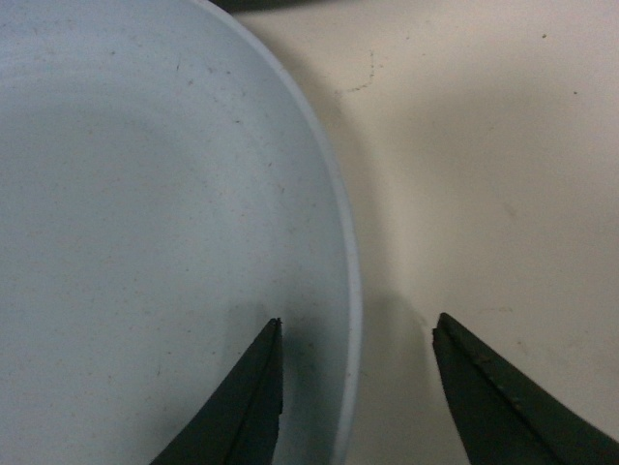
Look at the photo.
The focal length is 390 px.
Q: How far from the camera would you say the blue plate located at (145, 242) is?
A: 117 mm
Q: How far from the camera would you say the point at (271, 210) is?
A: 110 mm
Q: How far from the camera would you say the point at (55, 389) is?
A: 108 mm
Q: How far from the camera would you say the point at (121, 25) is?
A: 123 mm
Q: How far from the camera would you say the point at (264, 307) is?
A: 106 mm
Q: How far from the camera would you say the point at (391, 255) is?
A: 113 mm
